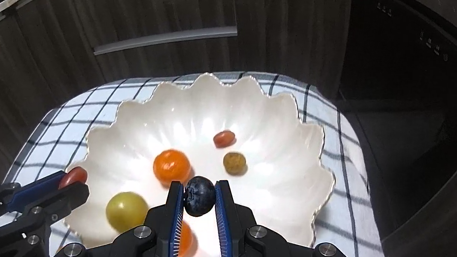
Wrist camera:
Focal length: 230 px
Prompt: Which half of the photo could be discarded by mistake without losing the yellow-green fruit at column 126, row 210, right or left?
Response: Right

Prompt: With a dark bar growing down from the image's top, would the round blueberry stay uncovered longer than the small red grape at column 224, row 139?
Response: Yes

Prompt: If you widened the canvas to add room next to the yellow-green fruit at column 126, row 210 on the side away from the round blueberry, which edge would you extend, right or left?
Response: Left

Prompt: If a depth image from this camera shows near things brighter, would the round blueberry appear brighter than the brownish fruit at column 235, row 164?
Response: Yes

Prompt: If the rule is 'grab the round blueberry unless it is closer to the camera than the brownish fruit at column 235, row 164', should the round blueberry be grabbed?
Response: No

